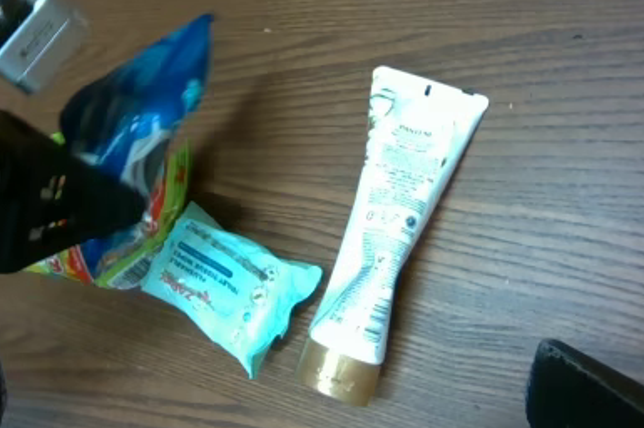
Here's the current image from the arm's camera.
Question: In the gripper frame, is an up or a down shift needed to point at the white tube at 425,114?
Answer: down

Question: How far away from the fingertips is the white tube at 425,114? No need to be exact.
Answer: around 0.29m

